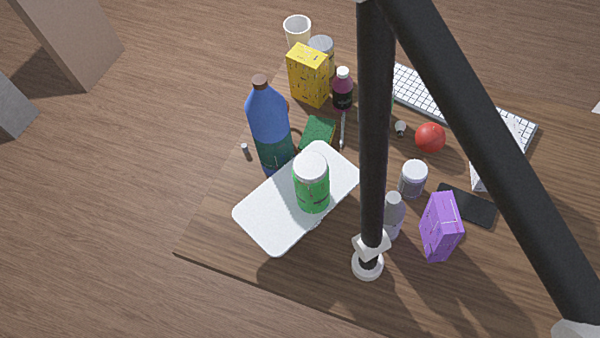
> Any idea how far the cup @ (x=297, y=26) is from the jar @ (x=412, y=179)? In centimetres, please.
60.6 centimeters
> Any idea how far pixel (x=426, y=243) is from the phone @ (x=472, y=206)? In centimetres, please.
16.1 centimeters
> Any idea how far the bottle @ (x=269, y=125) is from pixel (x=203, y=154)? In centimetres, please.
143.1 centimeters
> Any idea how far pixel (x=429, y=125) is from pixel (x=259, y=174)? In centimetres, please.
44.6 centimeters
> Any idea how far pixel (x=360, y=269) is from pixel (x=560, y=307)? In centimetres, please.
57.0 centimeters
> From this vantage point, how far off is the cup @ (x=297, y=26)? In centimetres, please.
123.9 centimeters
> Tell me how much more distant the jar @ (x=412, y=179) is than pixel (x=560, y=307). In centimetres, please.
58.4 centimeters
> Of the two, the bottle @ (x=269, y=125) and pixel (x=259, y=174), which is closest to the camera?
The bottle @ (x=269, y=125)
